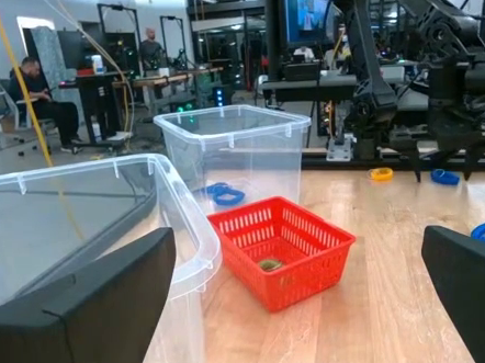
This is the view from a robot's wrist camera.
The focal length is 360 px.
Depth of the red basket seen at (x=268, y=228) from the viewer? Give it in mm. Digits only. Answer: 461
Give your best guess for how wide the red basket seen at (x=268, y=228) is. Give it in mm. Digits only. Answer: 124
